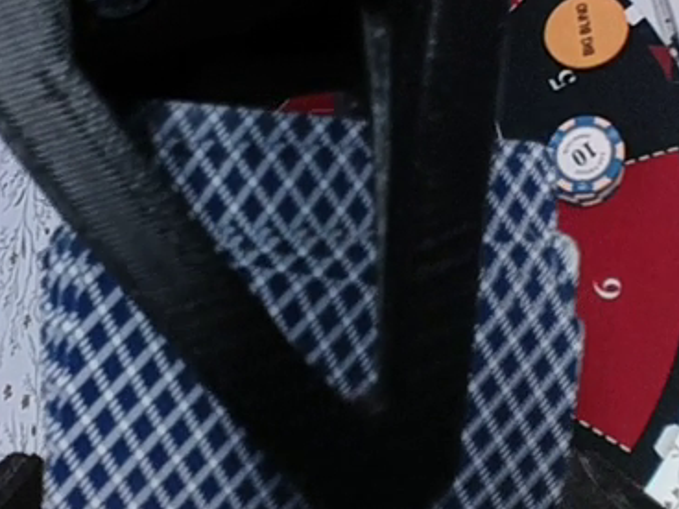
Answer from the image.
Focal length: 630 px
Q: I'd like the distance from the camera to point (622, 497). (in cm) Return JSON.
A: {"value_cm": 8.0}
Q: Give an estimate of the distance between point (176, 362) and point (425, 189). (in cm) Return JSON.
A: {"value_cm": 3.3}
Q: How far does point (176, 362) lie from the point of view of this shot? (in cm) Return JSON.
A: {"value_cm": 6.8}
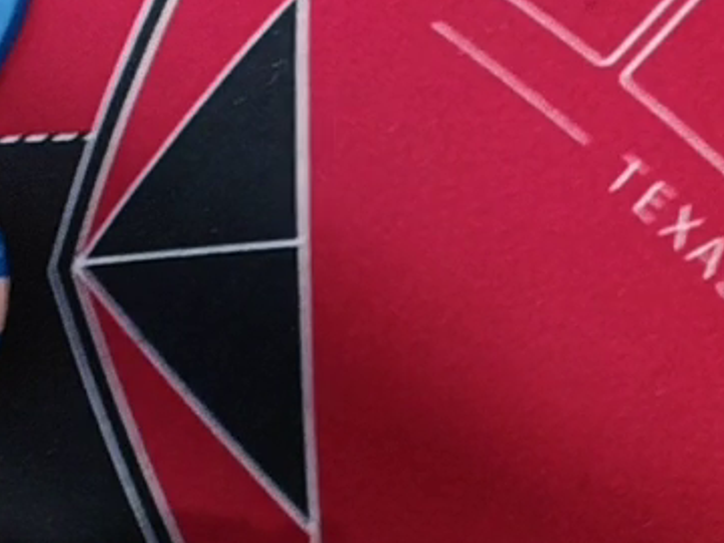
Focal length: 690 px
Q: I'd like the distance from the camera to point (308, 433). (in cm) Return JSON.
A: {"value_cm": 9.6}
Q: Give an estimate of the distance between point (276, 354) and point (308, 433). (in cm) Return JSON.
A: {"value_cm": 1.2}
Q: How far does point (83, 445) lie from the point of view of this shot? (in cm) Return JSON.
A: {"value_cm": 10.8}
